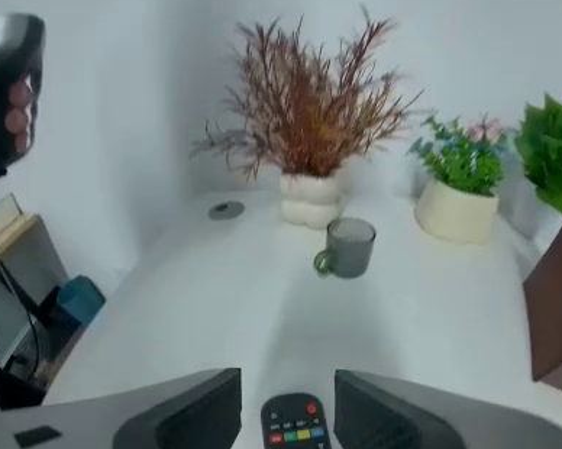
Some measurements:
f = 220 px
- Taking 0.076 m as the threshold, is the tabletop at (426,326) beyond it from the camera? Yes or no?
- yes
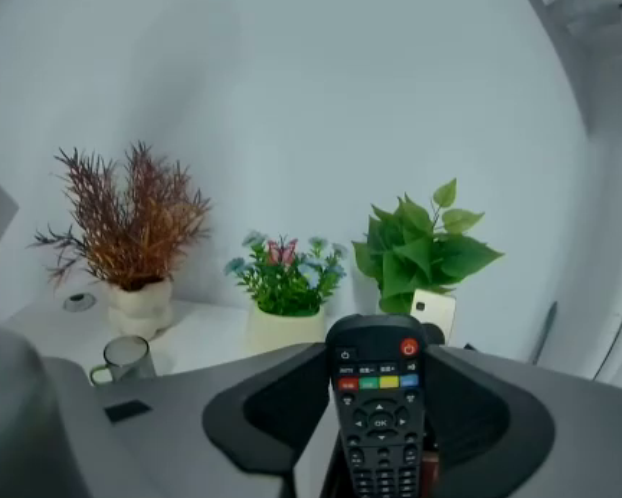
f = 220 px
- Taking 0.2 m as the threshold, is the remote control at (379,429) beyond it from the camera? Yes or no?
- no
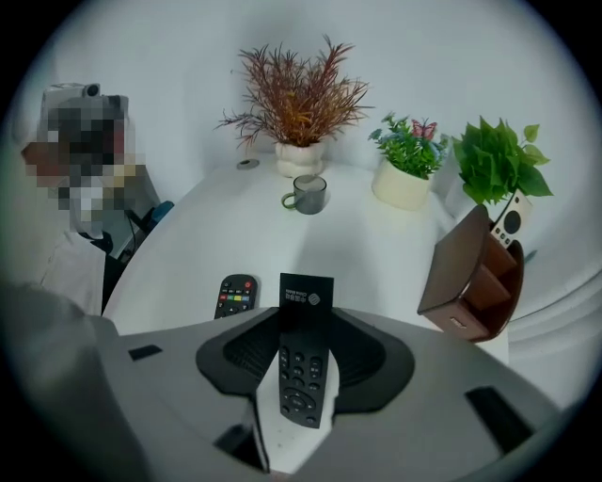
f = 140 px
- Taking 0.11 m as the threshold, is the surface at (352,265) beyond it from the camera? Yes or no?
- yes
